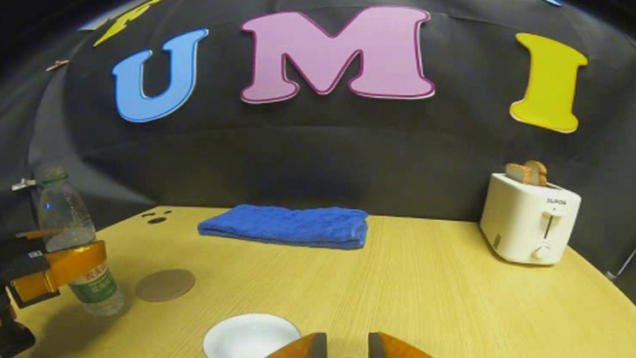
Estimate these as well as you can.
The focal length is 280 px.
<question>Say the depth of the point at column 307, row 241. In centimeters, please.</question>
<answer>about 46.6 centimeters</answer>
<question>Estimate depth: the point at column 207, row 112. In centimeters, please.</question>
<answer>about 59.4 centimeters</answer>
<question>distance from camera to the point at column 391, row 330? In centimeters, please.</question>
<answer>about 23.8 centimeters</answer>
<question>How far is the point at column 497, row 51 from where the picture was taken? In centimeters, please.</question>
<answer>about 40.4 centimeters</answer>
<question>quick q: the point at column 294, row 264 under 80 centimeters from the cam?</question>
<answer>yep</answer>
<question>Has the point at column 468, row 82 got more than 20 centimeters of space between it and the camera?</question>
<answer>yep</answer>
